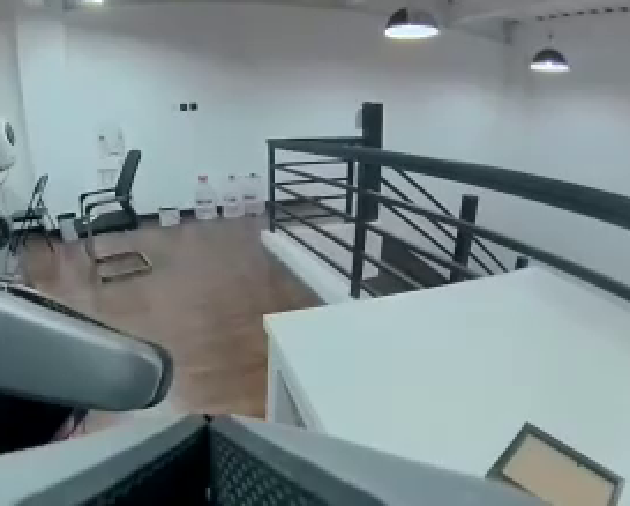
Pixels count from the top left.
distance camera pixel (139, 202)
(Unit: feet)
Answer:
The camera is 12.1 ft from pixel (139, 202).
In this picture, how far from the camera is pixel (485, 123) in feet?
Answer:
Somewhere near 17.4 ft.
What depth would a depth sensor at the camera report for pixel (331, 123) in feet?
Answer:
Estimated at 14.3 ft.
What's the depth of pixel (305, 88) in this frame in feet?
Answer:
13.5 ft from the camera.
